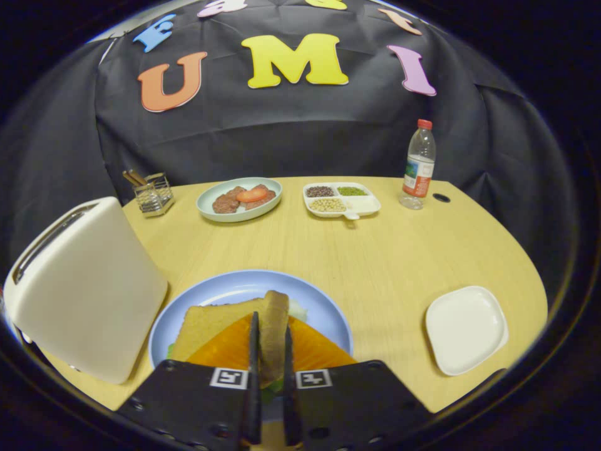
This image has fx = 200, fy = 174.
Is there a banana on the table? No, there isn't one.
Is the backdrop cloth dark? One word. Yes
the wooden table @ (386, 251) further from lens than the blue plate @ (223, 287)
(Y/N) Y.
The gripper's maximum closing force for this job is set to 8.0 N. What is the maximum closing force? The maximum closing force is 8.0 N.
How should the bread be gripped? Hold it gently with light pressure so it doesn't get squashed or torn.
